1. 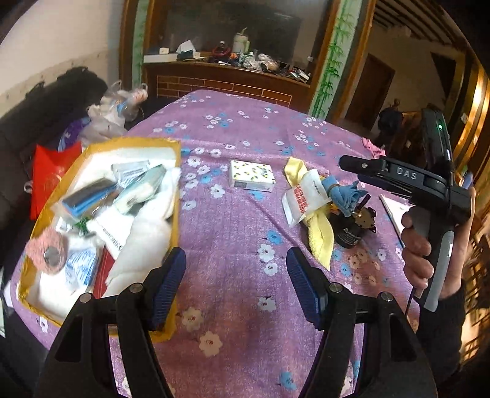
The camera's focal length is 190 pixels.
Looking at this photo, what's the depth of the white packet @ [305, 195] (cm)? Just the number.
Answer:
27
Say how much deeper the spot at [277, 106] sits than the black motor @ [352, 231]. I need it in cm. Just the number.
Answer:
43
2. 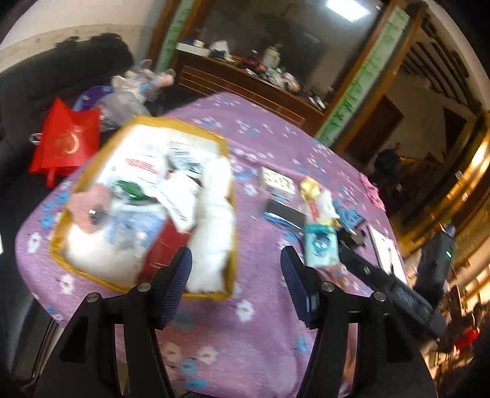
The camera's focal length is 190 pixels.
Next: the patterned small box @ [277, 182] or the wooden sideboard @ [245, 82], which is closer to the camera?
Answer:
patterned small box
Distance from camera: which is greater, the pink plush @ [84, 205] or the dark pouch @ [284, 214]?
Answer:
dark pouch
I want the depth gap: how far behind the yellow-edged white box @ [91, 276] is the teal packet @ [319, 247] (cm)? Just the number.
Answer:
16
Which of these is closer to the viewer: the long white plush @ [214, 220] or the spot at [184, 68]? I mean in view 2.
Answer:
long white plush @ [214, 220]
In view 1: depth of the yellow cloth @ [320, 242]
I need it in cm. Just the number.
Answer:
23
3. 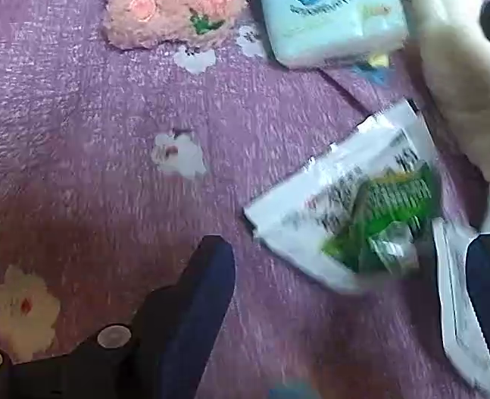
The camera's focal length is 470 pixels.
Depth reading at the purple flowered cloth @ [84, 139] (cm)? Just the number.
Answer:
16
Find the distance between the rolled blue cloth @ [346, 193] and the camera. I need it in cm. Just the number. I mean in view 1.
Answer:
24
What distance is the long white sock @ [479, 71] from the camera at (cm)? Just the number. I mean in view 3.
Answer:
17
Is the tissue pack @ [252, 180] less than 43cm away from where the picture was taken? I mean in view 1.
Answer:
yes
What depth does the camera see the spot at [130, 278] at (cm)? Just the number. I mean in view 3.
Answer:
15
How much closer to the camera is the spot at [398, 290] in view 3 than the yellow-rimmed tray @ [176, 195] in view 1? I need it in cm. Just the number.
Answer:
5
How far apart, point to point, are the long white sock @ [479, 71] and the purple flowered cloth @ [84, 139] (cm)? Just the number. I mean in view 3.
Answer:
15
